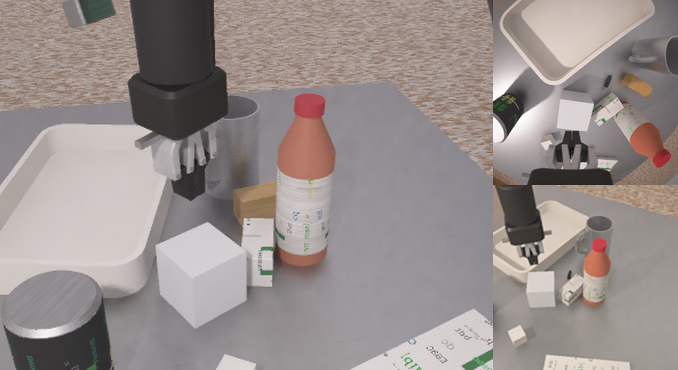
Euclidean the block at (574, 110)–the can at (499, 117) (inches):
5.4
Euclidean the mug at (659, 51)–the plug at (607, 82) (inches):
5.3
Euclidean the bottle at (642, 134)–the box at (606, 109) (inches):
4.0
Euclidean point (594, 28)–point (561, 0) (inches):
3.9
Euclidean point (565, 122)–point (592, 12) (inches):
9.6
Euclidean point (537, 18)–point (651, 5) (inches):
10.5
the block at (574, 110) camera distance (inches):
8.6
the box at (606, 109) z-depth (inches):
10.1
